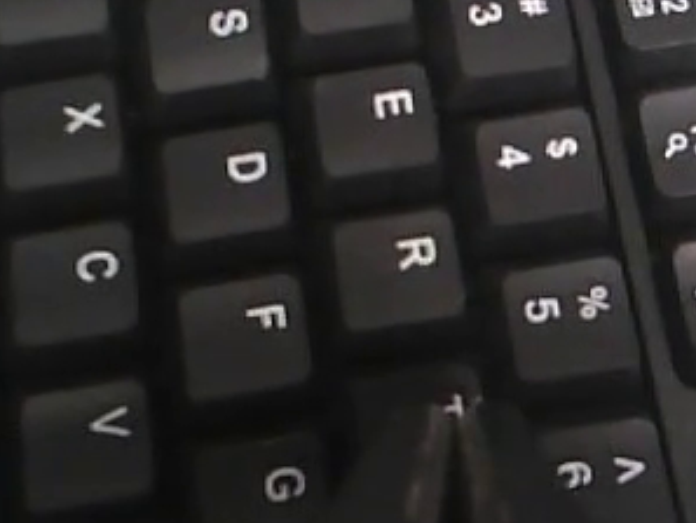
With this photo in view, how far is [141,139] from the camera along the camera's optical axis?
5.74 inches

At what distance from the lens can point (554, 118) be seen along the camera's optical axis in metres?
0.139

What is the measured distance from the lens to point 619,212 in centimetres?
13.9

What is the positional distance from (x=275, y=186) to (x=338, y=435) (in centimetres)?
3.1

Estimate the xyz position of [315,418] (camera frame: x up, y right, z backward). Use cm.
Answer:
(-1.8, -0.4, -13.5)

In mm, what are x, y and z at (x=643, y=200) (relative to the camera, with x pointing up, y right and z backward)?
(7, 36, -138)

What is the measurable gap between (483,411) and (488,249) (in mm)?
30

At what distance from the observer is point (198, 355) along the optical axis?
13.7 centimetres

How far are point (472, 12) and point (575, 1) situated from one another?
0.014 metres

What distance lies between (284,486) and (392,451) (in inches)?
1.30

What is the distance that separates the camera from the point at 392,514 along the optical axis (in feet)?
0.298

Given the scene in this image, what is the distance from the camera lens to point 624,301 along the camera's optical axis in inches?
5.25

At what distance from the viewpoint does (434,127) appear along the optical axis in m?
0.141

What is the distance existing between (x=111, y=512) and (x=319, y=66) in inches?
2.32

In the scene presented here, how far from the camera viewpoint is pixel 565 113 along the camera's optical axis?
13.9cm

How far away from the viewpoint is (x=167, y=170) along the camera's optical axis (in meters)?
0.142

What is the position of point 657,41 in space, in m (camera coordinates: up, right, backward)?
(0.027, 0.038, -0.140)
